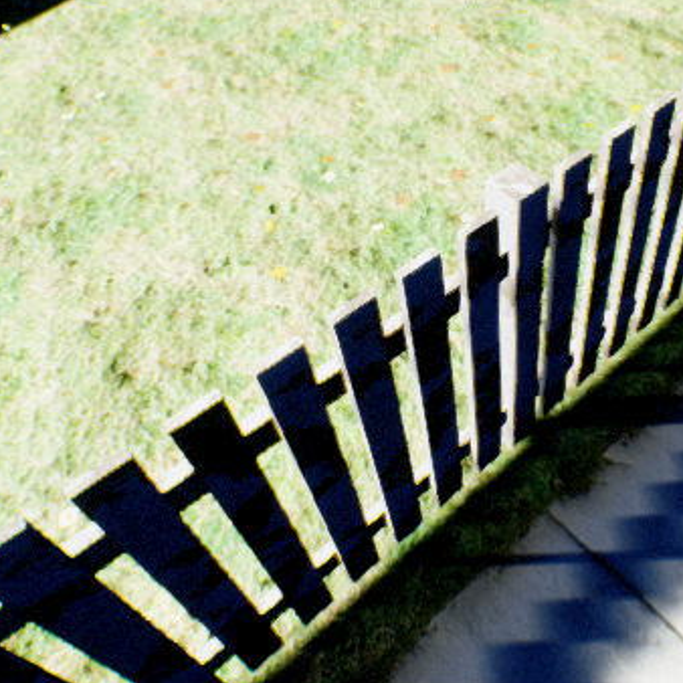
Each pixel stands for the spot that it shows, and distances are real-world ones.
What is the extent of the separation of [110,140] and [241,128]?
0.91 metres

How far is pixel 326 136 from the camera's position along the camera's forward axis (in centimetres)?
416

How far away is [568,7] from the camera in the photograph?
476 cm

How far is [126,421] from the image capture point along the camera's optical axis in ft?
10.0

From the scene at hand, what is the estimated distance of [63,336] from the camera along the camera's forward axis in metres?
3.45

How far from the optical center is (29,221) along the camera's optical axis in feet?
13.5

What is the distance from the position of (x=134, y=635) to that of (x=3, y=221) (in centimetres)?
321

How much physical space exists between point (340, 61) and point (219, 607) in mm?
4052

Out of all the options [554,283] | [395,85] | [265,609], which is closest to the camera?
[554,283]

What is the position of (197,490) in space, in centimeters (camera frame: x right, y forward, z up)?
(-31, 157, -32)

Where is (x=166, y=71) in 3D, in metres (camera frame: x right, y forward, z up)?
(-1.35, 5.07, 2.15)

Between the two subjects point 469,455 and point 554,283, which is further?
point 469,455

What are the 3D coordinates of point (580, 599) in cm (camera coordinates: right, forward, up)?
(79, 213, -82)

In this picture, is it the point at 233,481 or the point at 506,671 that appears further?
the point at 506,671

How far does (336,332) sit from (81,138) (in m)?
3.88

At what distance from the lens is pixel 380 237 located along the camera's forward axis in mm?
3479

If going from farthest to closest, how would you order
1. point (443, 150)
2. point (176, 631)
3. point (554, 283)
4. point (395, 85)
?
point (395, 85) > point (443, 150) > point (176, 631) > point (554, 283)

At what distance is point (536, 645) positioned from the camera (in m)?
2.09

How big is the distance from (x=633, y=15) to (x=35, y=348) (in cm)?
468

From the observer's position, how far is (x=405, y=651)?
85.3 inches

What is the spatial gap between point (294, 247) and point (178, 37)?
3028 millimetres

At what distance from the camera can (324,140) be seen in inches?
163

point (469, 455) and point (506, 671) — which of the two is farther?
point (469, 455)
